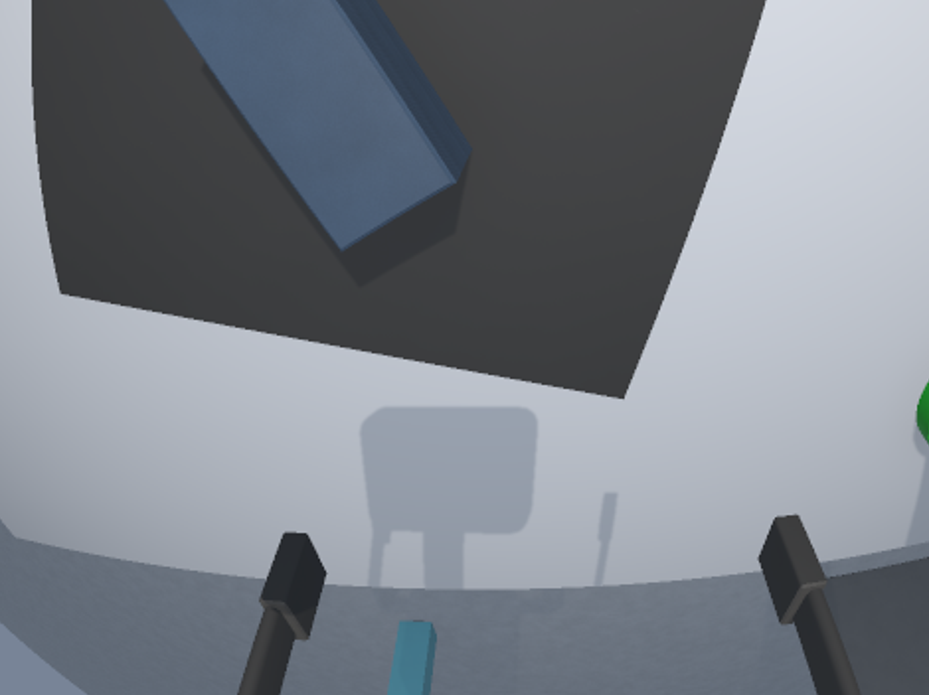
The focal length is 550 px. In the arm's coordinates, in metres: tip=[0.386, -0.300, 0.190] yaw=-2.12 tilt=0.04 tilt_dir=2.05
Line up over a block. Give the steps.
Block: pixel (319, 74)
Where the gripper would land: (538, 236)
Error right in the image: about -0.068 m
Error up in the image: about 0.086 m
Image right, in the arm's axes = (cos(yaw), sin(yaw)) = (cos(-2.12), sin(-2.12)) = (-0.522, -0.853)
Image up, in the arm's axes = (-sin(yaw), cos(yaw)) = (0.853, -0.522)
Move = error right * image right + error up * image up = -0.068 * (-0.522, -0.853) + 0.086 * (0.853, -0.522) = (0.109, 0.013) m
Goal = tip + move = (0.386, -0.300) + (0.109, 0.013) = (0.495, -0.287) m
Length of the move = sqrt(0.109^2 + 0.013^2) = 0.110 m
Lined up before moving (within 0.02 m)? 0.110 >= 0.02, so no
